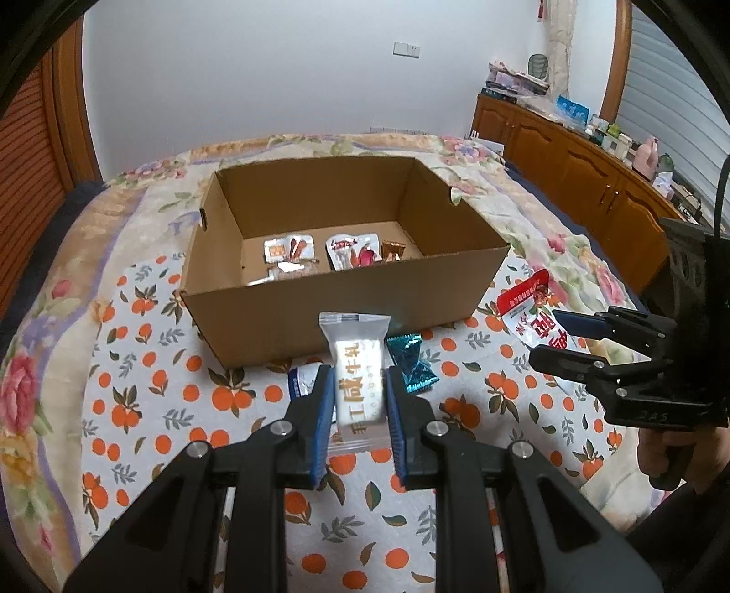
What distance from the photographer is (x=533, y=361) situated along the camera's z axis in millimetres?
156

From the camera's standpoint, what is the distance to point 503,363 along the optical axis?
31.1 centimetres

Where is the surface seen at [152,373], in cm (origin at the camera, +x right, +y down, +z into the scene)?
(-24.2, 8.2, 24.9)

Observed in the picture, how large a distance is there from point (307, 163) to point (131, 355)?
35.2 cm

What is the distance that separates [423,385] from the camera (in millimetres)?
272

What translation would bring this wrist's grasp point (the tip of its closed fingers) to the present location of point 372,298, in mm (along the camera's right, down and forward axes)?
(9, -39, 116)

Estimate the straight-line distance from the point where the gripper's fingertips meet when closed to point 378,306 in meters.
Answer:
0.13

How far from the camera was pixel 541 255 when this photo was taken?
512 millimetres

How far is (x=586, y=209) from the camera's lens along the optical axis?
100.2 centimetres

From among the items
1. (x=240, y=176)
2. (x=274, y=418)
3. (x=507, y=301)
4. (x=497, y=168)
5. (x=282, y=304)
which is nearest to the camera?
(x=507, y=301)

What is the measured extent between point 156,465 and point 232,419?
0.10 meters

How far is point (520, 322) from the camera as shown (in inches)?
6.84

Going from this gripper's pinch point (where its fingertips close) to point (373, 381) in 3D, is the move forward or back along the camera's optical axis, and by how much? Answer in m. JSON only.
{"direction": "back", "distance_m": 0.019}

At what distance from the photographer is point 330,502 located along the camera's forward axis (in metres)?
0.20

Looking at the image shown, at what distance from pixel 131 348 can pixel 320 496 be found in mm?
286

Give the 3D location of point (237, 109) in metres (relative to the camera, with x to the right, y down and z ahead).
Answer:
(-0.712, -1.107, 1.202)

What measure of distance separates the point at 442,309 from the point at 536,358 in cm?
15.7

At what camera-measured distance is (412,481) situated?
2.49 inches

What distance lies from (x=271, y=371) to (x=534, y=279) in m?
0.26

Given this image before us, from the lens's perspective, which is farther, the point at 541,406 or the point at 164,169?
the point at 164,169

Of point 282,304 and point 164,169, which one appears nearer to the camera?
point 282,304

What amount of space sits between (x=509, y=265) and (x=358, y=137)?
27.20 inches

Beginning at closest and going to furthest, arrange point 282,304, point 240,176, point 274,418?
1. point 282,304
2. point 274,418
3. point 240,176

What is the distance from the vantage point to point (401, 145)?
846mm

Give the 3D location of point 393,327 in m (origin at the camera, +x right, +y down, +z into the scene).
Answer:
(0.033, 0.026, 0.300)

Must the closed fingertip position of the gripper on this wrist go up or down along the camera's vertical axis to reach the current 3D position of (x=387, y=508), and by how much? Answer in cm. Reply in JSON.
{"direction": "down", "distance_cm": 14.6}

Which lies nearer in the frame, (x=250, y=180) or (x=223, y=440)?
(x=223, y=440)
